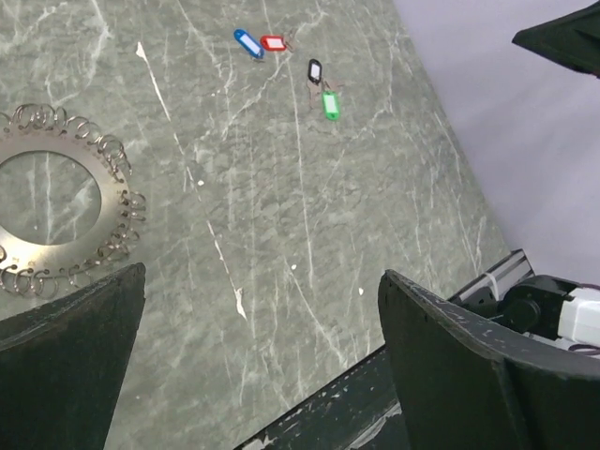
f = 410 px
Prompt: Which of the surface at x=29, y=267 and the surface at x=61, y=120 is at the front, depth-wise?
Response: The surface at x=29, y=267

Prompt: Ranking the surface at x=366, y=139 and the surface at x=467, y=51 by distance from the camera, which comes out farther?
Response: The surface at x=467, y=51

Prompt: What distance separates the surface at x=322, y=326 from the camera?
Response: 47.1 centimeters

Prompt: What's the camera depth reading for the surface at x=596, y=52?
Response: 37.5 centimeters

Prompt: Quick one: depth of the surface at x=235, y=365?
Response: 39.2 centimeters

